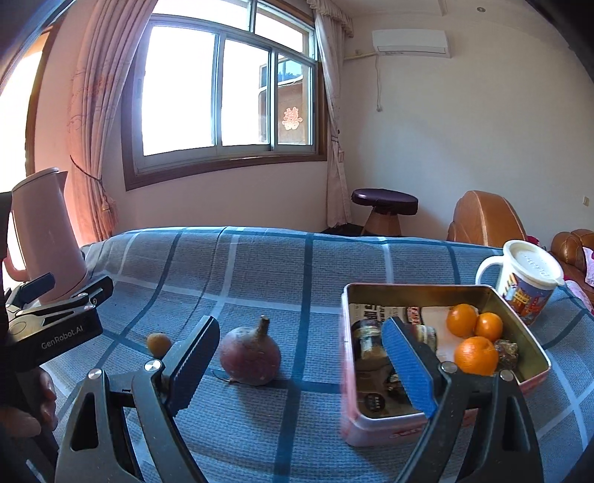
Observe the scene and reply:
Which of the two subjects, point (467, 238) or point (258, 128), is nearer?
point (467, 238)

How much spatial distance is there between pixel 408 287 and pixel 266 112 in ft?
5.85

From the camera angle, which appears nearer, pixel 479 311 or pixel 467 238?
pixel 479 311

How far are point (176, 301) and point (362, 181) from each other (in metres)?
2.40

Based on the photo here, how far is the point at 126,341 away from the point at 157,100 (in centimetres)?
129.7

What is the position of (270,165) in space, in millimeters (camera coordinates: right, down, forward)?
(-217, -666, 1591)

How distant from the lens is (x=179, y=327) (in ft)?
0.74

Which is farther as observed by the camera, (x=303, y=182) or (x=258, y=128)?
(x=303, y=182)

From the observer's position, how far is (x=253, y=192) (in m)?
1.54

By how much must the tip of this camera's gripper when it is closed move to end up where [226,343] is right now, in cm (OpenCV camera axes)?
(-5.9, 3.3, 3.6)

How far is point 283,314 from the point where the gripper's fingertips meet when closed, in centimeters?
13.3

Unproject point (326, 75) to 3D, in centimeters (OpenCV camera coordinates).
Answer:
(25.4, -171.9, 166.0)

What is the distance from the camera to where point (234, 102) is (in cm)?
127.0

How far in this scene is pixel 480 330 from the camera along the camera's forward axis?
0.18 m

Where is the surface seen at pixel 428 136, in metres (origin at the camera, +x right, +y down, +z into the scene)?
(1.260, -1.170, 1.747)

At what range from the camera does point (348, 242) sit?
304 millimetres

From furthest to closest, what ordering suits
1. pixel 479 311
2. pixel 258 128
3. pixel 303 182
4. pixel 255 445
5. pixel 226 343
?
pixel 303 182 → pixel 258 128 → pixel 479 311 → pixel 226 343 → pixel 255 445

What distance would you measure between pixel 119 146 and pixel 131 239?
826 mm

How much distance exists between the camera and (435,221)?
2.03 meters

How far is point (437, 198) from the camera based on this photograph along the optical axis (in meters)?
1.93

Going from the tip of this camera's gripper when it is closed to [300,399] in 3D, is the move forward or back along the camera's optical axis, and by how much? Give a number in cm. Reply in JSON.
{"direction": "forward", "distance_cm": 2.9}

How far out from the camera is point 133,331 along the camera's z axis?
8.22 inches

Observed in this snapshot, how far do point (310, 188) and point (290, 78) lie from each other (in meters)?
1.09

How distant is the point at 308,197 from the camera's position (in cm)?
207.7

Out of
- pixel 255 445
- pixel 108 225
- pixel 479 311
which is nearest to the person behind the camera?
pixel 255 445

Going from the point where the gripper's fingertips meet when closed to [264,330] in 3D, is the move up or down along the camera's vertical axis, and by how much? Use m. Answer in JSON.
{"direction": "down", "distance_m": 0.021}

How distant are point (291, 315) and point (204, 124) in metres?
1.40
